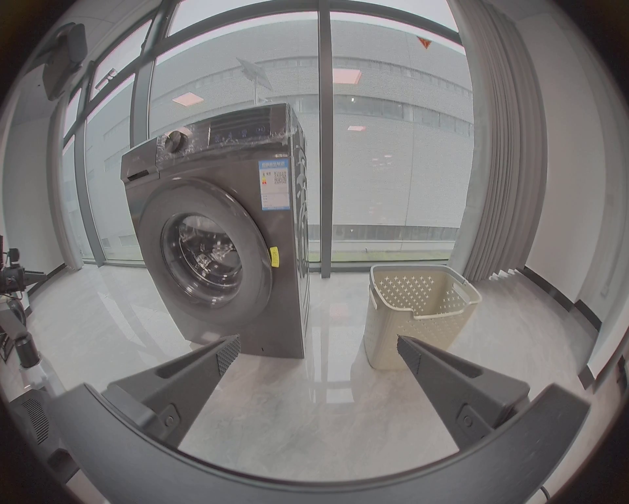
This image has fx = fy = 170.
Query: So how far away from us is point (199,227) in this picture (centimetres)?
Result: 44.7 centimeters
Query: How far back from the lens is point (362,161) (centimetres)?
Result: 94.6 centimeters
Query: From where the camera stands, is point (273,358) or point (454,138) closer?
Result: point (273,358)
Query: Checking: how far is point (445,374) from my camera right now (centimetres)?
Result: 5.3 centimeters
Query: Does point (197,163) or point (182,223) sit farther from the camera?
Result: point (182,223)
Query: What's the straight distance from point (182,223) over to point (362,161) (centimetres)?
Result: 97.5 centimeters
Query: Distance from point (197,163) to point (445,374) (centimetres)?
Result: 50.7 centimeters
